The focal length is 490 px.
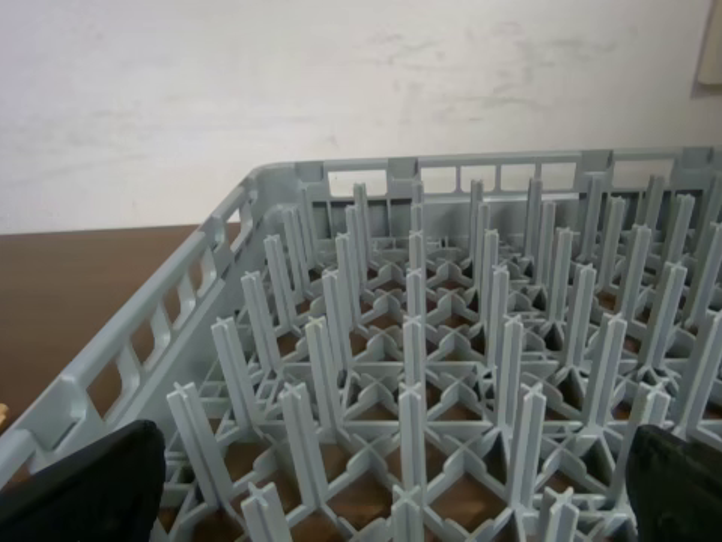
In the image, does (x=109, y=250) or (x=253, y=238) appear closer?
(x=253, y=238)

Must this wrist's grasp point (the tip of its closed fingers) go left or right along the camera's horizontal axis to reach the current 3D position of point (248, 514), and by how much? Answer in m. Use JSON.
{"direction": "left", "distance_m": 0.045}

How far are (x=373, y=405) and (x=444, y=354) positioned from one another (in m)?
0.068

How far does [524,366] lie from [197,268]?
0.836ft

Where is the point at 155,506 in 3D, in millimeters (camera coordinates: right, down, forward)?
(-40, 46, 97)

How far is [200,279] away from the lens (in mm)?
388

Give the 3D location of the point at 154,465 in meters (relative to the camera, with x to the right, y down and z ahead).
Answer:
(-0.039, 0.037, 0.095)

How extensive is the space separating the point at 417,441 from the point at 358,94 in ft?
1.420

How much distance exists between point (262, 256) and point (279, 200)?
7.2 cm

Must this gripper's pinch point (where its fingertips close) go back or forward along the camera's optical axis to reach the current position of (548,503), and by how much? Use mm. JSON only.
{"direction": "forward", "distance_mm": 142}

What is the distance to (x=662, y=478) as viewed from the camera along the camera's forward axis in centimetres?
8.0

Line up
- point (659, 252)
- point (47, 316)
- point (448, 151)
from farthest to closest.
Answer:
point (448, 151) → point (47, 316) → point (659, 252)

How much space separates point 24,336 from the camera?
0.458 m

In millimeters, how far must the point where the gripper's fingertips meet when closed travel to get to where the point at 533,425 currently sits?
144

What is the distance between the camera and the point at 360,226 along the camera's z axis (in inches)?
18.05

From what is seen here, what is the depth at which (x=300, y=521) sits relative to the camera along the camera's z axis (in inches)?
10.03

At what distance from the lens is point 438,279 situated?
1.457 ft

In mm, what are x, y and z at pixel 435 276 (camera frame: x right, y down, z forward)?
(69, 5, 447)

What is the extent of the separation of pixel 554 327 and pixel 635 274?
7.0 cm

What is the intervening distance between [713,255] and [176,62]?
0.556 meters

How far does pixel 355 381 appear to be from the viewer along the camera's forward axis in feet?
1.102

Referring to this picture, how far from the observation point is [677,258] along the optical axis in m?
0.403

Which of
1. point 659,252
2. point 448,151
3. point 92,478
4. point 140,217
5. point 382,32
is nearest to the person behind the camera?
point 92,478

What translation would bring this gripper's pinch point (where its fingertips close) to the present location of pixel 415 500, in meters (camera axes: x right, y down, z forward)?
(0.022, 0.082, 0.151)

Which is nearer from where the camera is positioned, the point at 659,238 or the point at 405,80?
the point at 659,238

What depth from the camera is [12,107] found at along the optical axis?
0.597 metres

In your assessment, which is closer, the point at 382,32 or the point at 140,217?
the point at 382,32
